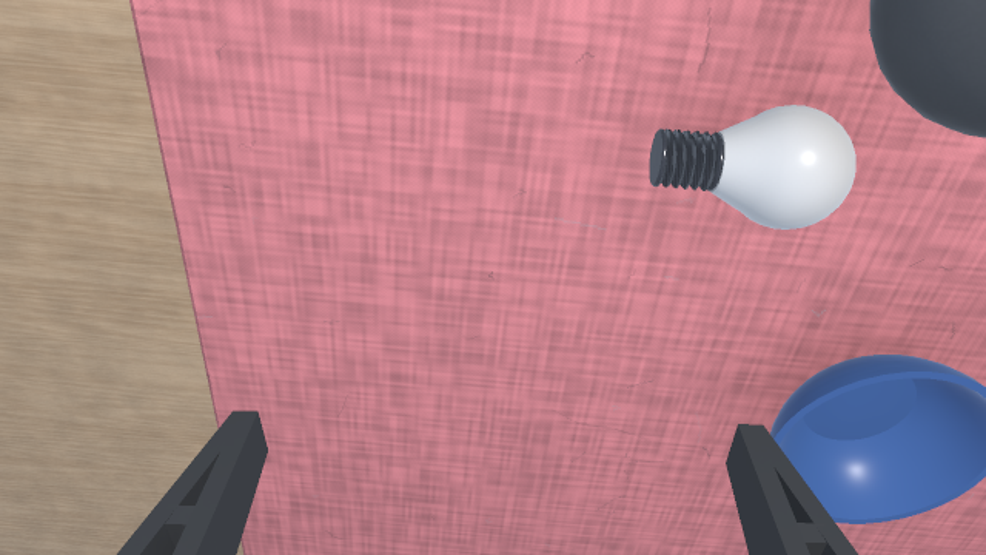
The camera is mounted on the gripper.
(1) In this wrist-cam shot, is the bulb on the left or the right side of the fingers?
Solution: right
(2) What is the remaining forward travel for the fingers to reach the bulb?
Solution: 9.5 centimetres
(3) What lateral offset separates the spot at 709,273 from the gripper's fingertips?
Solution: 7.1 centimetres to the right
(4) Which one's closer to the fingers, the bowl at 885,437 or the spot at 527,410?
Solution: the spot at 527,410
